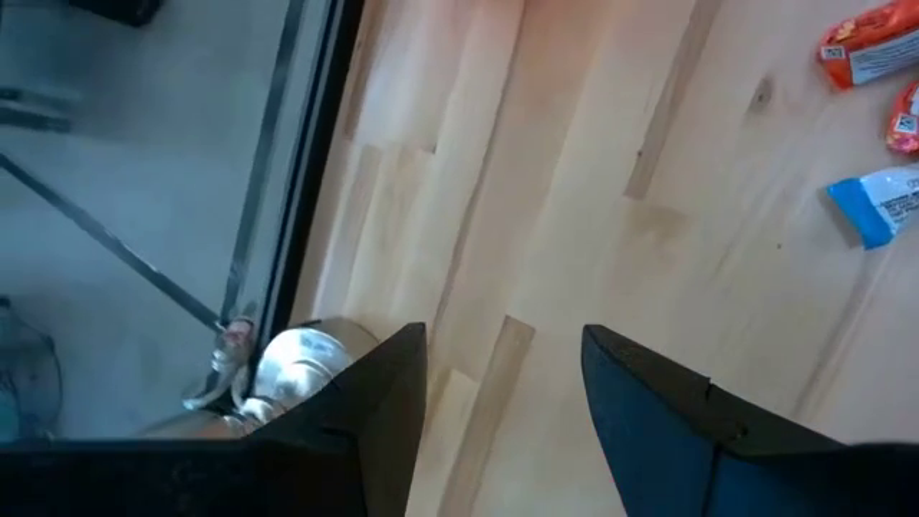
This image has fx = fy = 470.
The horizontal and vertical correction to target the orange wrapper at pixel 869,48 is 16.3cm to the right and 7.4cm up.
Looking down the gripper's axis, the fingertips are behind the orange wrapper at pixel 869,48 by 12.0cm.
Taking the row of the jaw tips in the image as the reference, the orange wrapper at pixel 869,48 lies above it.
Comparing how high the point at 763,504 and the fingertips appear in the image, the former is lower.
